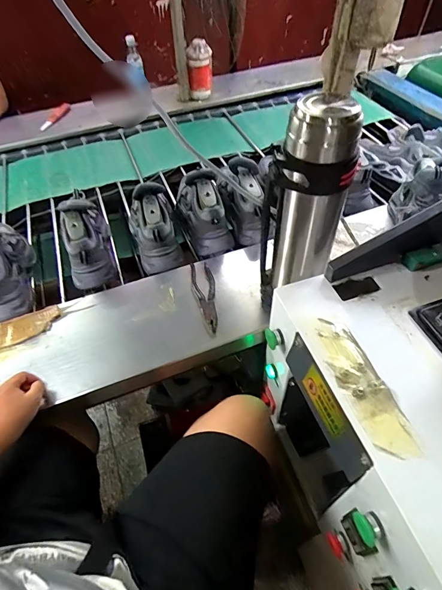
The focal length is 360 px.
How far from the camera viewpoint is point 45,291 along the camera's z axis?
146.1 centimetres

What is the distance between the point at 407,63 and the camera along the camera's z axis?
5.992 feet

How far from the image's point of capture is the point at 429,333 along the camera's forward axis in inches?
21.84

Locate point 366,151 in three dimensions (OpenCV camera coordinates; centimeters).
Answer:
(47.9, -47.1, 119.2)

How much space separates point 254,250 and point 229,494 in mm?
554

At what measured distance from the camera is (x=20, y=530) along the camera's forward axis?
19.70 inches

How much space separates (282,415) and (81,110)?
1.397 metres

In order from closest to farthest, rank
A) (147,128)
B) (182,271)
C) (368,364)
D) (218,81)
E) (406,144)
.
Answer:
(368,364)
(182,271)
(406,144)
(147,128)
(218,81)

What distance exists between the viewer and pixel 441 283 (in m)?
0.617

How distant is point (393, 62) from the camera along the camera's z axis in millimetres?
1795

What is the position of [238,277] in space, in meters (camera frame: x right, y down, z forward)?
(0.041, -0.042, 0.869)

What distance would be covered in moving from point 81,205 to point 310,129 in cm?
57.0

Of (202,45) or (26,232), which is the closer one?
(26,232)

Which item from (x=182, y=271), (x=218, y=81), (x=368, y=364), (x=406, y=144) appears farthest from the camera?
(x=218, y=81)

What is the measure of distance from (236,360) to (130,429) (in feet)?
1.607

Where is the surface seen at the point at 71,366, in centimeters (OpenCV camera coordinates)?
(-29.5, 14.1, 71.2)

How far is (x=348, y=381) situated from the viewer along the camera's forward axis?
508 millimetres

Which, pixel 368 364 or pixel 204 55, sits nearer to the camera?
pixel 368 364

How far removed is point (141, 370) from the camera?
702 millimetres

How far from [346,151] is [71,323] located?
62.7cm

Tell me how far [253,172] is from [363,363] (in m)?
0.608

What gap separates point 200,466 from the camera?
620 millimetres

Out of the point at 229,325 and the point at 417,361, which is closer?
the point at 417,361
